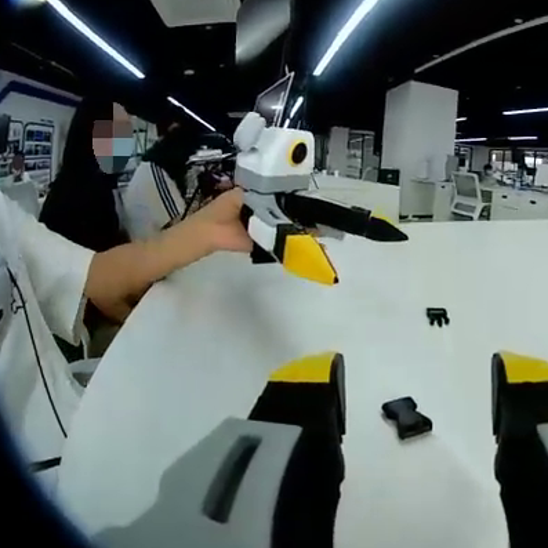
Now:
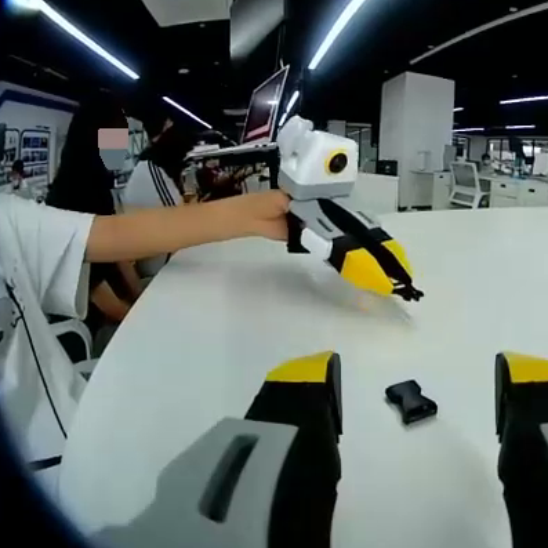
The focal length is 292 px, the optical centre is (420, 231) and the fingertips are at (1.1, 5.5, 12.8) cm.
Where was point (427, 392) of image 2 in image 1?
[422, 409]
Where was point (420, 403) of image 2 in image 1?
[415, 420]
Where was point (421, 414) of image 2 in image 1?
[417, 431]
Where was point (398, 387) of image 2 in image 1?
[394, 403]
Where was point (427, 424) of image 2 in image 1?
[422, 440]
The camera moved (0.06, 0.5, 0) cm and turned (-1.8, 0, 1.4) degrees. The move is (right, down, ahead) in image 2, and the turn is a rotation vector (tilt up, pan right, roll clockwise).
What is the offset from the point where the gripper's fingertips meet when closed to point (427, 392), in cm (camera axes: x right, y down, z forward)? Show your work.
Same point in image 1: (422, 409)
Lens distortion: too large to triangulate
Depth ≈ 17.1 cm
Right of the camera ≈ 0.5 cm
Down from the camera ≈ 10.6 cm
Offset = (right, down, depth) − fingertips = (0.5, 10.6, 17.1) − (1.1, 5.5, 12.8) = (-0.6, 5.1, 4.3) cm
Between the fingers? no
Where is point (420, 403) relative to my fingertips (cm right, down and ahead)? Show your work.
Same point in image 1: (415, 420)
Lens distortion: too large to triangulate
Depth ≈ 14.6 cm
Right of the camera ≈ 0.0 cm
Down from the camera ≈ 9.9 cm
Offset = (right, down, depth) − fingertips = (0.0, 9.9, 14.6) − (1.1, 5.5, 12.8) = (-1.1, 4.4, 1.8) cm
Between the fingers? no
